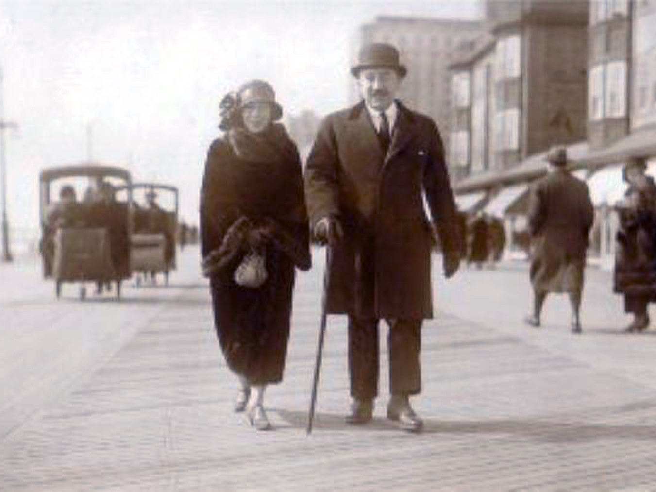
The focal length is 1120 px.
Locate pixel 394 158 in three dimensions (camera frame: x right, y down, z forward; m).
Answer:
(0.35, -0.47, 5.99)

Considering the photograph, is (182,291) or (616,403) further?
(182,291)

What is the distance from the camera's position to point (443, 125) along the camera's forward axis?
79164 mm

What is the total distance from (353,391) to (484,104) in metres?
51.7

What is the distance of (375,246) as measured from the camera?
6.05m

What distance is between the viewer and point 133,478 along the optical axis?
4861mm

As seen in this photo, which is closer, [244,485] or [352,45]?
[244,485]

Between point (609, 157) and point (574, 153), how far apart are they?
7.89 meters

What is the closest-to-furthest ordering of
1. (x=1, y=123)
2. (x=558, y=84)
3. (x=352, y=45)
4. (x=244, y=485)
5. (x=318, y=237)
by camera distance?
1. (x=244, y=485)
2. (x=318, y=237)
3. (x=352, y=45)
4. (x=1, y=123)
5. (x=558, y=84)

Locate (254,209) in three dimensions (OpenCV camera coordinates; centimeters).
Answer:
(-40, -20, 605)

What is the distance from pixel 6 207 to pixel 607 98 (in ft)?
64.7

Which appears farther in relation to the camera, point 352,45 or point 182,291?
point 182,291

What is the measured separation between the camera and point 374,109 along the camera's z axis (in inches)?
238

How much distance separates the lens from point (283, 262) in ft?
20.1

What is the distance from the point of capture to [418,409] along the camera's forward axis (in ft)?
21.8

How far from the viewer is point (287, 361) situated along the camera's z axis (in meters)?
8.82

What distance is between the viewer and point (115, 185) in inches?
694

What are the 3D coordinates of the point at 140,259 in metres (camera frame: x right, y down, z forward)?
(-3.19, 0.23, 19.10)

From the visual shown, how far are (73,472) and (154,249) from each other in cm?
1452

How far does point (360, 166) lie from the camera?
6.04 metres

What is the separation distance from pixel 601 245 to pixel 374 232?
3321 centimetres

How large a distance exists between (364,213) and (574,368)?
3.06 m

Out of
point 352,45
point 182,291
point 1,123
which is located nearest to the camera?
point 352,45
